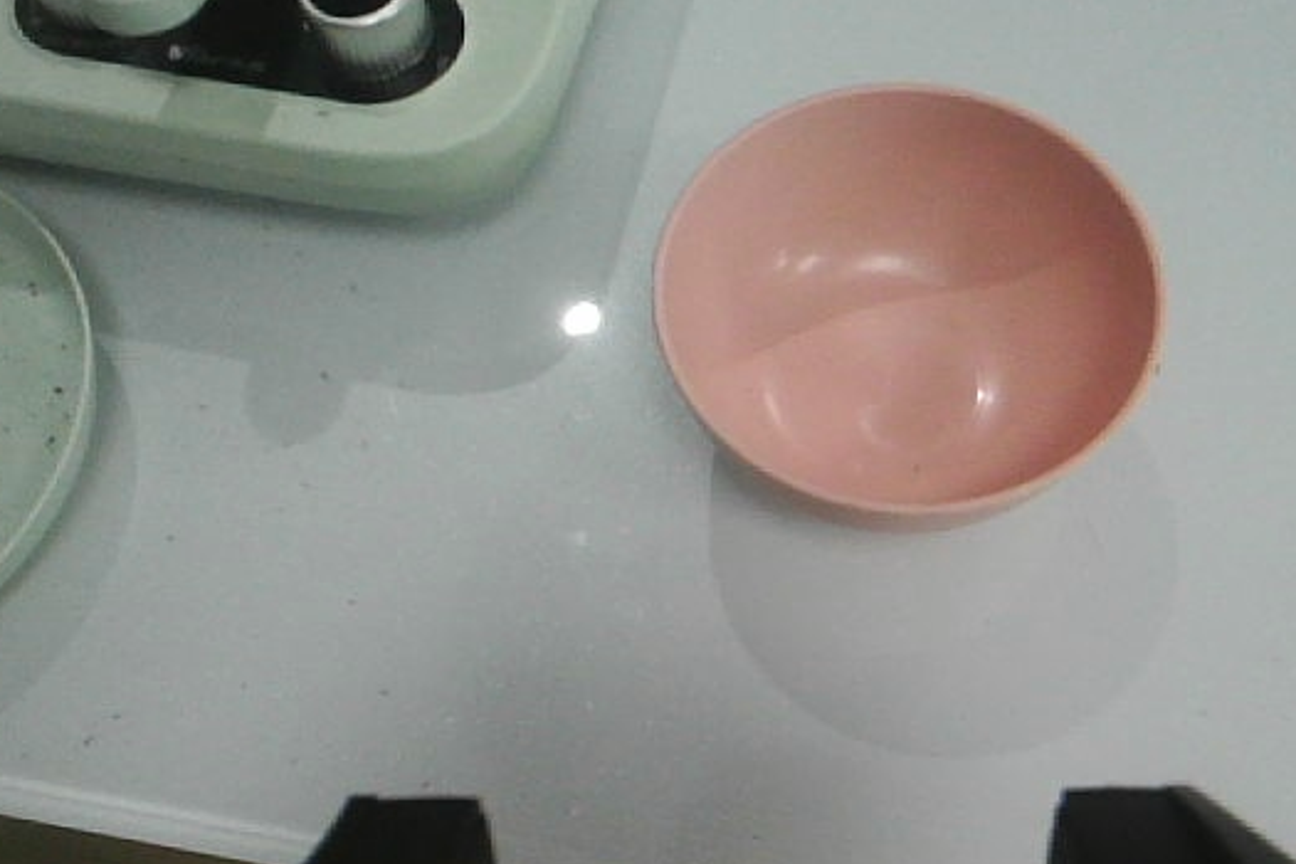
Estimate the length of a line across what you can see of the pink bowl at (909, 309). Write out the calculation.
Real span: about 13.3 cm
Edge pixels: (655, 302), (1161, 302)
Span in the image = 1161 - 655 = 506 px
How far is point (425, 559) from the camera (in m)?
0.358
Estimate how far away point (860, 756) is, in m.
0.334
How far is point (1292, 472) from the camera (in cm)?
36.4
